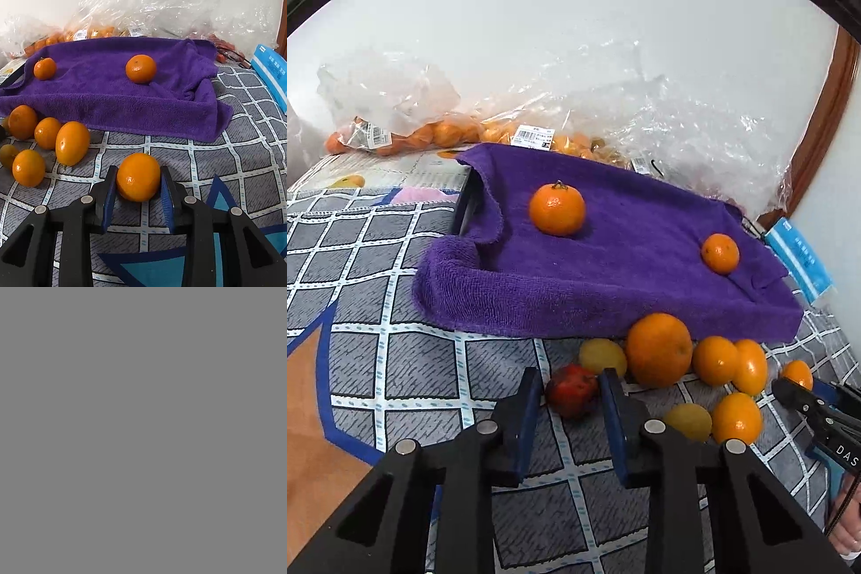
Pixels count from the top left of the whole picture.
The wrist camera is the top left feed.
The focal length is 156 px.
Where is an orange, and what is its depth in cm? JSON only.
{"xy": [138, 178], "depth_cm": 9.8}
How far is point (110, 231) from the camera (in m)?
0.09
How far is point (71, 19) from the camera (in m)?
0.34
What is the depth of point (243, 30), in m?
0.28
